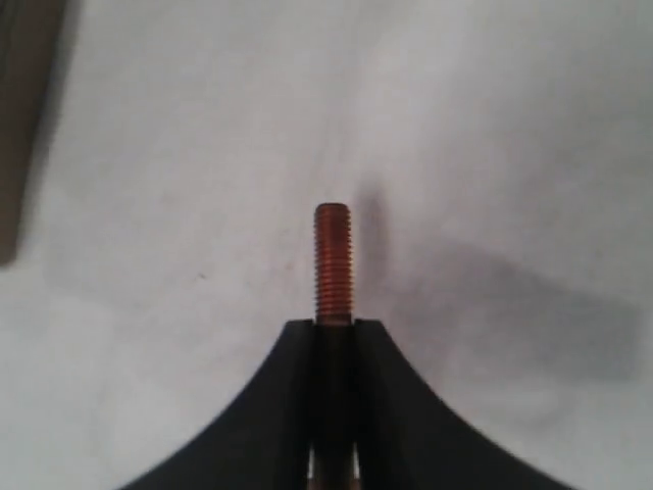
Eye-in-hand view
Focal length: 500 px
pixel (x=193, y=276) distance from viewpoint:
18 cm
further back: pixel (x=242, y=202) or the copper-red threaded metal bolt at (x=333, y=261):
Pixel (x=242, y=202)
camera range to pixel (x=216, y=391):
18 cm
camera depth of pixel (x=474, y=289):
16 cm
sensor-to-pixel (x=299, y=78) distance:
17 cm
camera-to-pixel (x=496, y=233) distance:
15 cm
